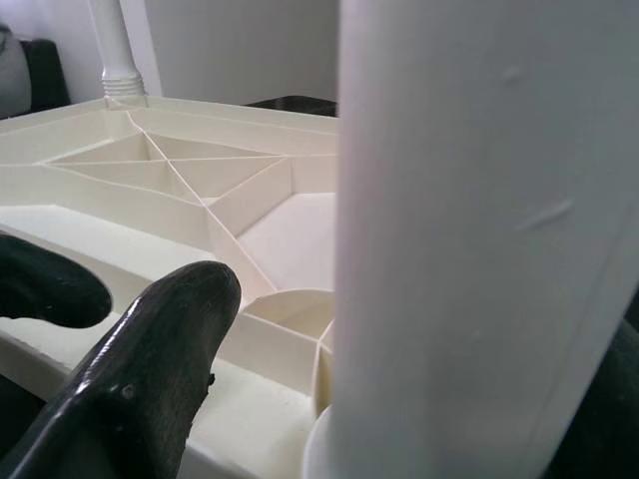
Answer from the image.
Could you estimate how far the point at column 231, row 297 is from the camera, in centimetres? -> 9.2 cm
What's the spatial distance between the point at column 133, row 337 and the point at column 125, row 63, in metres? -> 0.520 m
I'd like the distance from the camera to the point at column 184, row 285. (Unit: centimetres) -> 7.8 cm
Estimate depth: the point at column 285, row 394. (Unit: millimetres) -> 136 mm
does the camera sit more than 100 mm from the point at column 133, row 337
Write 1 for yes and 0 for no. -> 0
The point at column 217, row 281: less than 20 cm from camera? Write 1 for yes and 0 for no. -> 1
